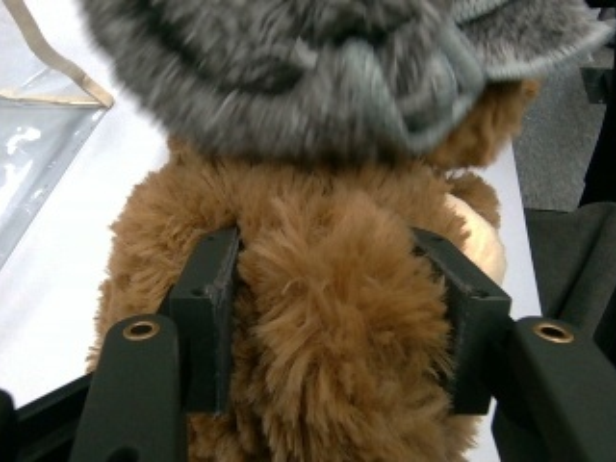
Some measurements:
Operator: what is distance of the point at x=385, y=378 to the camera
Tell me briefly.
Robot: Maybe 74mm.
Operator: Tell me the distance from the camera to the point at x=68, y=314. Answer in a sentence.
Robot: It's about 215mm away.
Operator: Is the point at x=230, y=33 more distant from the camera than 200mm? True or false?
Robot: false
Operator: Please report the distance between the lens and the point at x=576, y=154. Tell me briefly.
Robot: 1142mm, roughly.
Operator: Estimate the camera's range to the point at x=58, y=235. Tell me briefly.
Robot: Estimated at 245mm.
